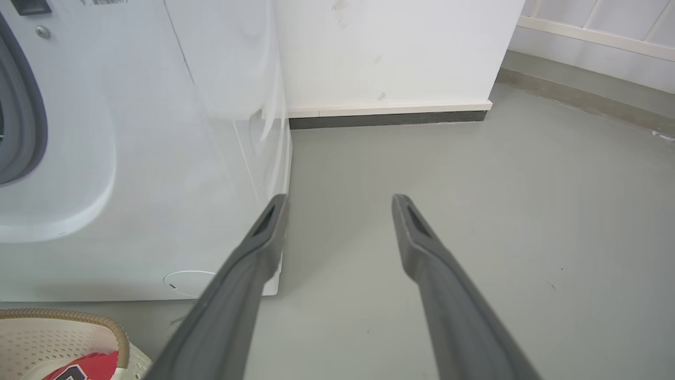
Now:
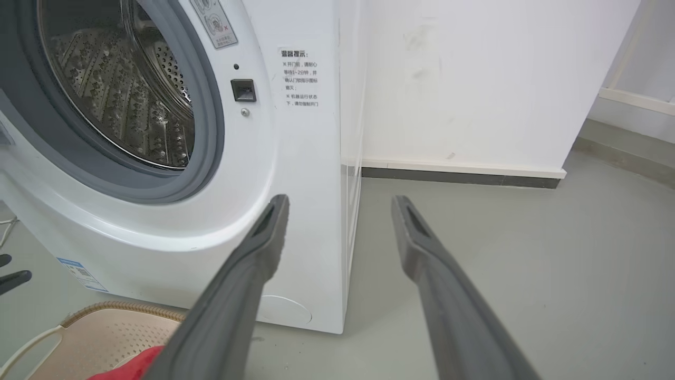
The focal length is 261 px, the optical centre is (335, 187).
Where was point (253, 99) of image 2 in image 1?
[45, 10]
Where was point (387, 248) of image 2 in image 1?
[322, 200]
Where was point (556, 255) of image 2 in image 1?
[483, 184]
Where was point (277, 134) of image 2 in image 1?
[88, 58]
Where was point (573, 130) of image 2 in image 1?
[496, 58]
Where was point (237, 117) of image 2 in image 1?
[35, 41]
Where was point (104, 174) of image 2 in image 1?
out of view
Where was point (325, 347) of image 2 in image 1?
[261, 312]
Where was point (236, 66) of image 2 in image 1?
out of view
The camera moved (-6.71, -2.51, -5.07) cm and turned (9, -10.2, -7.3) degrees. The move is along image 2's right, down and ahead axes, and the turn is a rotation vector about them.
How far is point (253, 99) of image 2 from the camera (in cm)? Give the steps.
In image 1: (45, 10)
Lens distortion: too large to triangulate
Depth by eye ≈ 26.3 cm
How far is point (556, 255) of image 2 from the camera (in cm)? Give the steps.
In image 1: (483, 184)
Lens distortion: too large to triangulate
Depth by eye ≈ 66.1 cm
